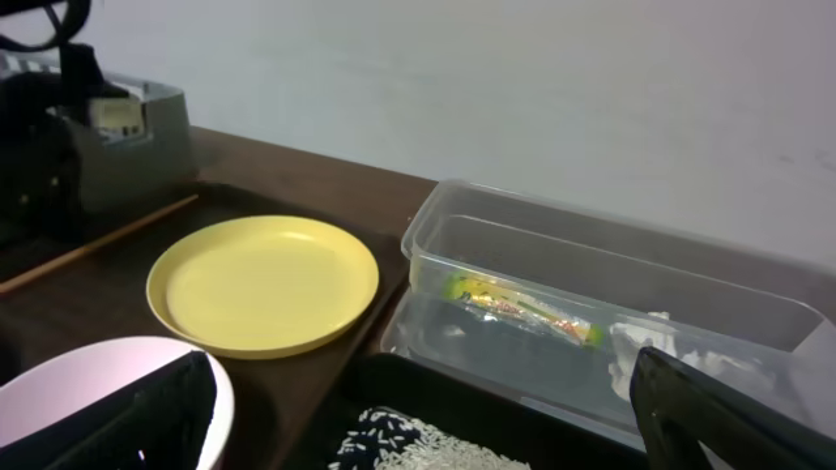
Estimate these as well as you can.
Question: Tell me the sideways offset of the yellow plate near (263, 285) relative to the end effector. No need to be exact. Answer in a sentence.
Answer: To line the gripper up with the yellow plate near (263, 285), it needs to move 5 inches to the left.

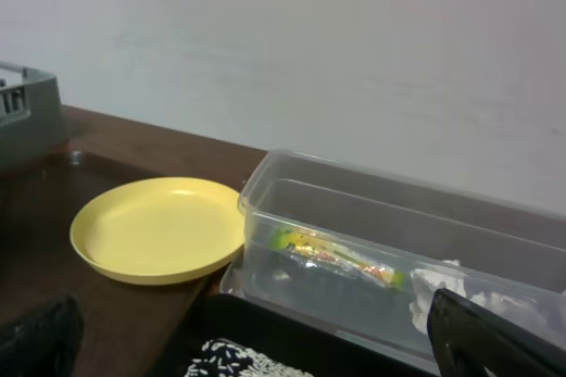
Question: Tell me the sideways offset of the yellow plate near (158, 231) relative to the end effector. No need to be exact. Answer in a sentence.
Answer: To line the gripper up with the yellow plate near (158, 231), it needs to move 4 inches to the left.

